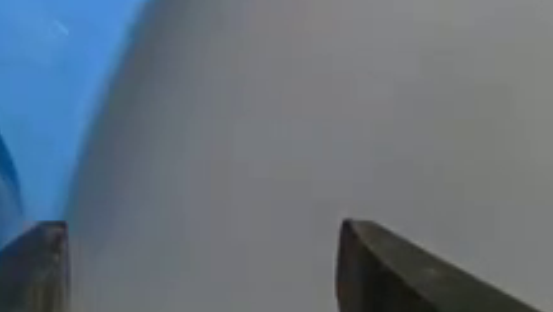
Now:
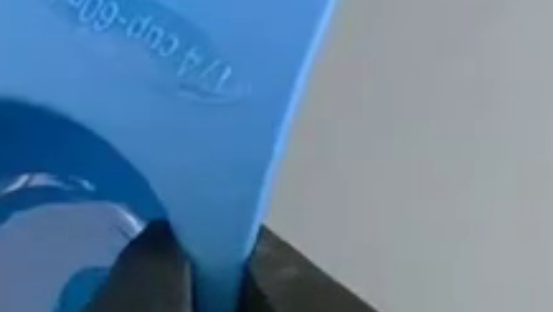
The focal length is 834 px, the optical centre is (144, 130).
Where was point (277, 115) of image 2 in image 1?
moved
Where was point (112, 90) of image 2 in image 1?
moved
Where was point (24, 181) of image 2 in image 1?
moved
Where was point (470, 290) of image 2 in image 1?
out of view
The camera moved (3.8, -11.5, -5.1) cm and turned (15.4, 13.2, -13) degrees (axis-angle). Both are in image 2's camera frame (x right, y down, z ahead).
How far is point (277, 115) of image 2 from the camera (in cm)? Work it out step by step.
Same point in image 1: it moved, so can't triangulate
Depth ~ 10.4 cm
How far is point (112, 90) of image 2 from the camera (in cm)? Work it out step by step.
Same point in image 1: it moved, so can't triangulate
Depth ~ 10.6 cm
